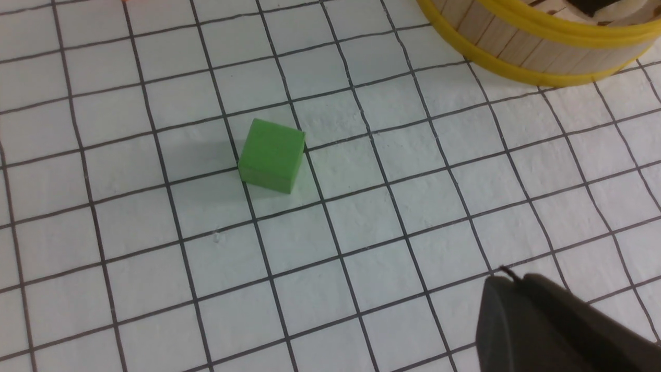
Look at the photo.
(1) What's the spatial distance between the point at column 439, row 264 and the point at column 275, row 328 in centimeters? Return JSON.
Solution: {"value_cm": 11.8}
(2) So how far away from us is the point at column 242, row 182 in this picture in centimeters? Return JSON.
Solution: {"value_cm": 32.5}
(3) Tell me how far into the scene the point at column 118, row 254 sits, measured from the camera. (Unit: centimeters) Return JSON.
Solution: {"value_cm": 29.9}
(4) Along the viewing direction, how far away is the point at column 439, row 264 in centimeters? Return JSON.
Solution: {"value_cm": 32.3}
